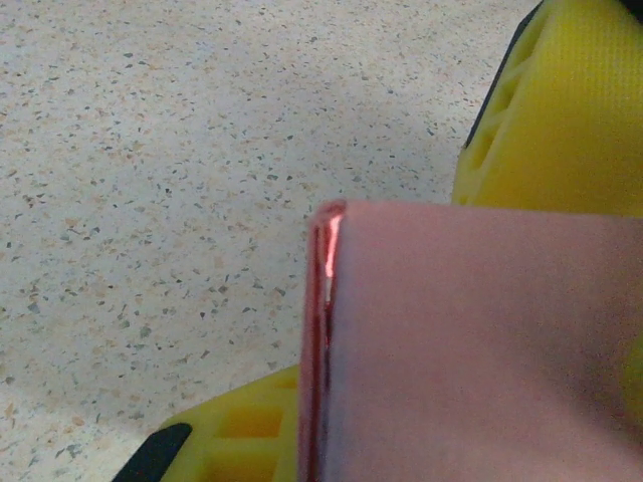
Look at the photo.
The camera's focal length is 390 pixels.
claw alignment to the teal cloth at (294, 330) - No teal cloth in this image.
